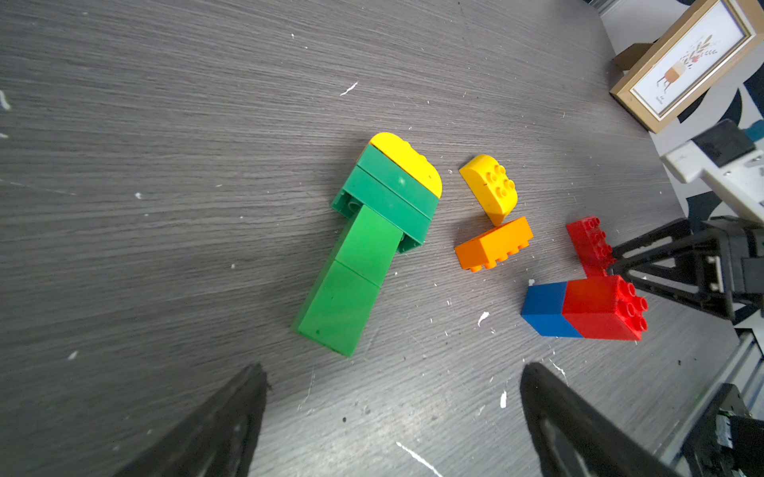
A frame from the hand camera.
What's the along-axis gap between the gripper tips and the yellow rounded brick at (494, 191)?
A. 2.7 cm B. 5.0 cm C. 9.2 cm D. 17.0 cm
D.
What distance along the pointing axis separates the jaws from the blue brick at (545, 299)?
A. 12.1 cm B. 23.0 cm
A.
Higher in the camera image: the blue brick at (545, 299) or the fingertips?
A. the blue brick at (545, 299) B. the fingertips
A.
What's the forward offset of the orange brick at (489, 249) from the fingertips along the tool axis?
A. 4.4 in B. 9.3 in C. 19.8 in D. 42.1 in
A.
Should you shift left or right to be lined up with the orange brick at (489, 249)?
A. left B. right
B.
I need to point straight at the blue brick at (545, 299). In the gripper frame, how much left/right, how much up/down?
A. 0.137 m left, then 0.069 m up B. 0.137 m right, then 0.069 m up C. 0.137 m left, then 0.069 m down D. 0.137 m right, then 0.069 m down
D.
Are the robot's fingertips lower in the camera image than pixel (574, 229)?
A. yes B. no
A.
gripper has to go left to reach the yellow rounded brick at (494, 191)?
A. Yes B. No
B.
